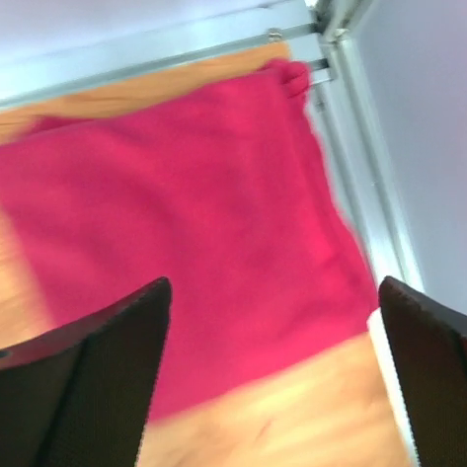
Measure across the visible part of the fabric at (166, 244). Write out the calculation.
Physical size ≈ 21.2 cm
Edges: (41, 290), (326, 186)
Apparent size = sqrt((326 - 41)^2 + (290 - 186)^2) = 303 px
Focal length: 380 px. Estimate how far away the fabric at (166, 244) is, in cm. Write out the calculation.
Distance from the camera = focal length * physical size / apparent size = 380 * 21.2 / 303 = 26.6 cm
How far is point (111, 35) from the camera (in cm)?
27.6
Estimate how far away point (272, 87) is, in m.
0.28
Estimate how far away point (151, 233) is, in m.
0.26
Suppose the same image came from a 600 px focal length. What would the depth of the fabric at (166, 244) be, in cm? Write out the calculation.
Distance from the camera = focal length * physical size / apparent size = 600 * 21.2 / 303 = 42.0 cm
